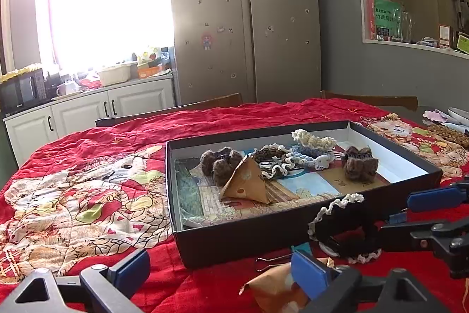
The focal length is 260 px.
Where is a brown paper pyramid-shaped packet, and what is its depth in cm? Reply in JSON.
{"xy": [247, 181], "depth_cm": 26.6}
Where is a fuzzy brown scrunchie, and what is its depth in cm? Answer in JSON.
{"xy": [221, 161], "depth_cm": 30.0}
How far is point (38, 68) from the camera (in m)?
1.342
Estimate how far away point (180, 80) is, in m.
1.331
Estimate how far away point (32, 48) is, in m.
1.503
